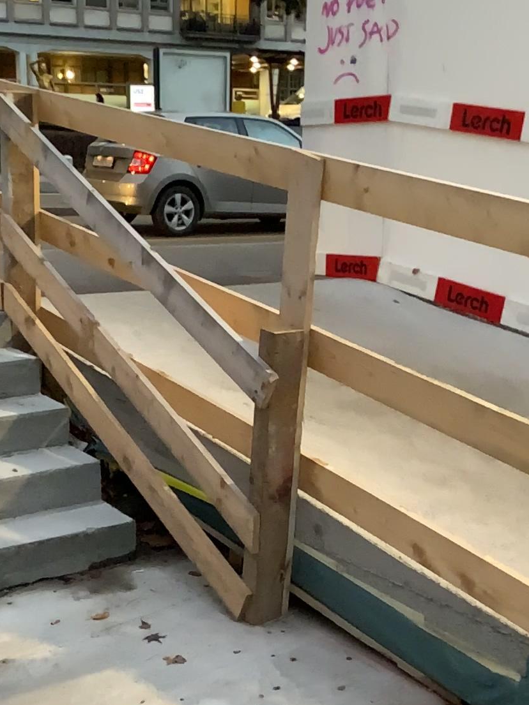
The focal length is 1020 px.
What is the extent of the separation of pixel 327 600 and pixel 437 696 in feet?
1.70

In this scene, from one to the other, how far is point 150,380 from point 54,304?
0.71 m

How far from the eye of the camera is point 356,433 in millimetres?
3971

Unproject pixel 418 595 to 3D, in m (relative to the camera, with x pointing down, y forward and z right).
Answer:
(0.71, 2.94, 0.45)

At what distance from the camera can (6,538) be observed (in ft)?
12.0

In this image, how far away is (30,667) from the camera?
9.92 ft

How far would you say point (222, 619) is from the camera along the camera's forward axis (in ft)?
11.0

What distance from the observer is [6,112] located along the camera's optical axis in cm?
428

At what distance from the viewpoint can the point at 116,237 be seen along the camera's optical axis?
3686 mm

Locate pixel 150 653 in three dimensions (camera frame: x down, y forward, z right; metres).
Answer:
(0.95, 3.14, -0.36)

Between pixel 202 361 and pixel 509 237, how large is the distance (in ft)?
6.97

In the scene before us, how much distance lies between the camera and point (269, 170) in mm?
3210

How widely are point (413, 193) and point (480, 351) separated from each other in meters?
2.42

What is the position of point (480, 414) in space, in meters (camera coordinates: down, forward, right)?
(0.16, 2.63, 0.55)

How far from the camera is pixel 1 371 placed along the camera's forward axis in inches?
173

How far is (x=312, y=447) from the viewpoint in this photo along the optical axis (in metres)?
3.83
